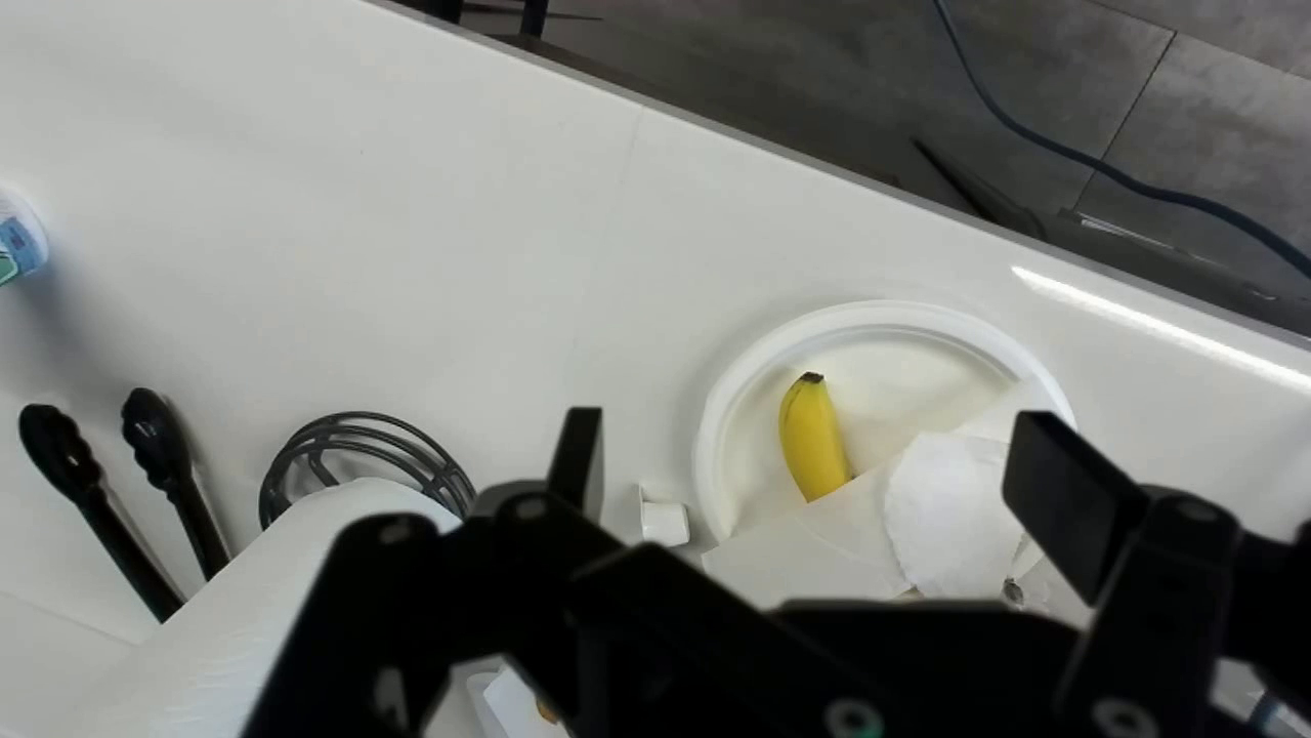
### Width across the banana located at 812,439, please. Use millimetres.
About 35 millimetres

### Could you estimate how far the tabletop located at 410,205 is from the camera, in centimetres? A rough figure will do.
About 47 centimetres

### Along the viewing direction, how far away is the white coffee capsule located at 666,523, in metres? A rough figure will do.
About 0.50 metres

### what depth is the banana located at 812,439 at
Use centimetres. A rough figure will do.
About 45 centimetres

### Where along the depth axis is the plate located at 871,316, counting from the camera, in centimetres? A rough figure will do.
About 42 centimetres

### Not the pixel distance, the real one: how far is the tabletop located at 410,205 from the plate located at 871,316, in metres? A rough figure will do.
About 0.29 metres

